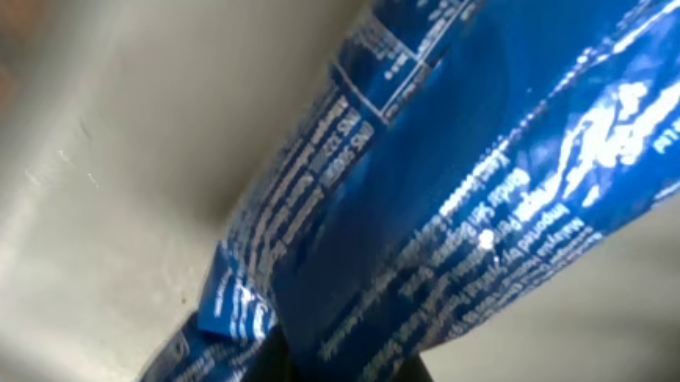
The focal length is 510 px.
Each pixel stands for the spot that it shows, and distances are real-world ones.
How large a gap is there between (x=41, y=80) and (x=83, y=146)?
0.079 feet

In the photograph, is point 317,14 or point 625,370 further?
point 625,370

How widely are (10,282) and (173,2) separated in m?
0.119

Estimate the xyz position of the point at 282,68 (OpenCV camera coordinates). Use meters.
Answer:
(-0.017, -0.036, 0.147)

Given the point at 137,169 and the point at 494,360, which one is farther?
the point at 494,360

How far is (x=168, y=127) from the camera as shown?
155mm

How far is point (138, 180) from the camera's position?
16.3cm

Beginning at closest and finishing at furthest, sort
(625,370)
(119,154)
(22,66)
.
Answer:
1. (22,66)
2. (119,154)
3. (625,370)

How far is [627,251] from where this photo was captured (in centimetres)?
16.8

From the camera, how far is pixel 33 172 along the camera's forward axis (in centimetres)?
16.1

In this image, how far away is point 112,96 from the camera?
0.497ft

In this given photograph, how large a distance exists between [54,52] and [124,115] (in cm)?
2.6

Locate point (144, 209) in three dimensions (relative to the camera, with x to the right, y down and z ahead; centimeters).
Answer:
(-6.4, 0.6, 16.6)

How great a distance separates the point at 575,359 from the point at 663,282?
1.57 inches

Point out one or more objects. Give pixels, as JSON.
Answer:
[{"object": "shiny blue foil packet", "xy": [500, 185]}]

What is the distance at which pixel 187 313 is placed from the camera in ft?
0.596

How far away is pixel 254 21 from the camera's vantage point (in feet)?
0.466

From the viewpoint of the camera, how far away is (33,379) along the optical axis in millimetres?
197
